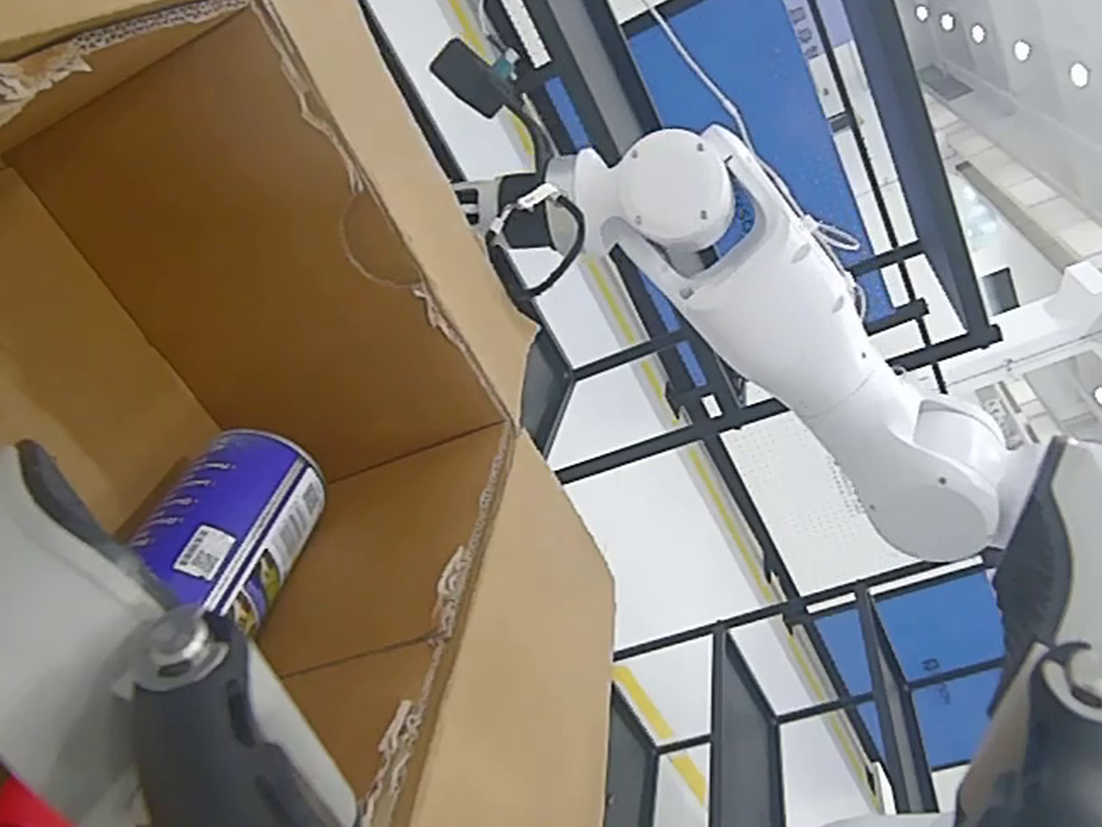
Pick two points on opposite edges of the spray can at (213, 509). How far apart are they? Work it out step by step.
Real size ≈ 6.3 cm
Edge pixels: (168, 484), (295, 556)
Size in the image = √((295 - 168)² + (556 - 484)²) = 146 px
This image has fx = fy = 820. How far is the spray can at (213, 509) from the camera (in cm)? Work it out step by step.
Distance from the camera = focal length × real size / size in the image = 820 × 6.3 / 146 = 35.4 cm
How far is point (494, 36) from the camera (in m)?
2.88
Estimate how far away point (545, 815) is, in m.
0.32
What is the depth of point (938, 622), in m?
3.50
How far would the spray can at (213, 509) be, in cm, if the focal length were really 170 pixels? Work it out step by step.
Distance from the camera = focal length × real size / size in the image = 170 × 6.3 / 146 = 7.3 cm
